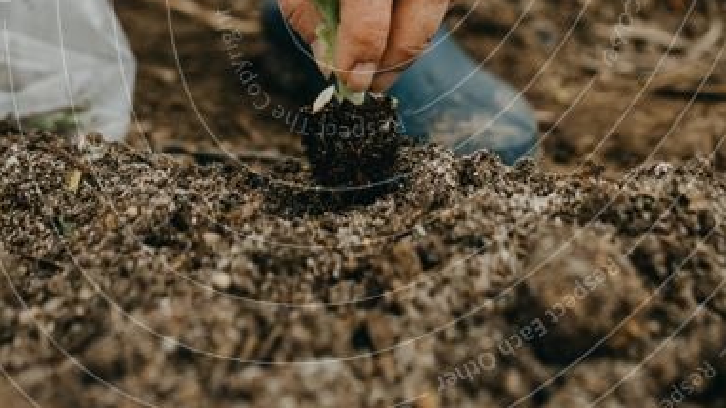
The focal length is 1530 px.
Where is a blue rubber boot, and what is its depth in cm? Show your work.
Location: (422, 92)
Endpoints: (265, 40), (540, 132)
Size in pixels = √((540 − 265)² + (132 − 40)²) = 290 px
True size ≈ 17.5 cm
Distance = focal length × true size / size in pixels = 1530 × 17.5 / 290 = 92.3 cm
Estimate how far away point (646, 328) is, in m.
0.672
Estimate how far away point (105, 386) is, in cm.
65.1
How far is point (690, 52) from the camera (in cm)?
103.4
